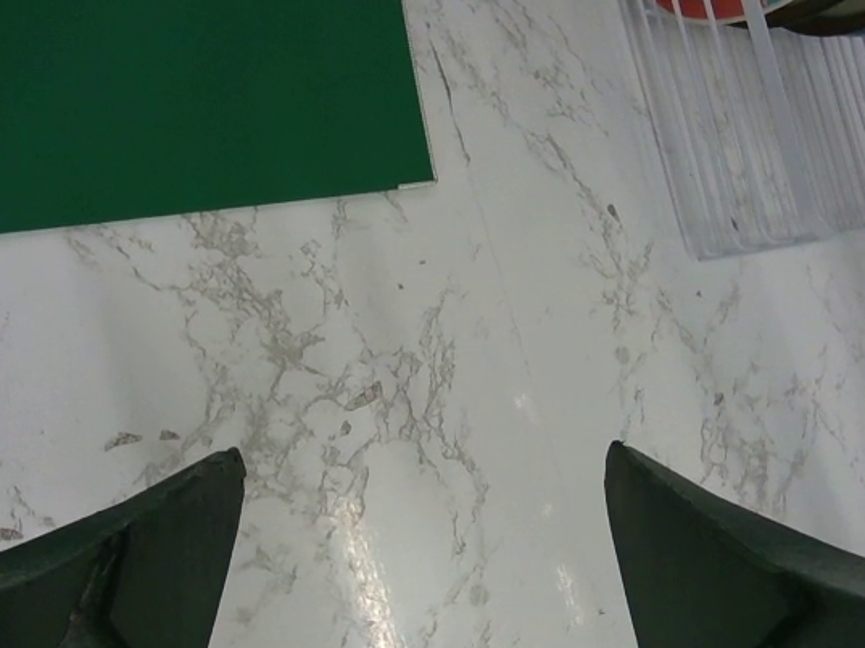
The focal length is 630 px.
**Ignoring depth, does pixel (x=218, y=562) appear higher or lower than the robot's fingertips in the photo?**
lower

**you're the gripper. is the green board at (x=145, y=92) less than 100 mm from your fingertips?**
nope

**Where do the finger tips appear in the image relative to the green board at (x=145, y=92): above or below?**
below

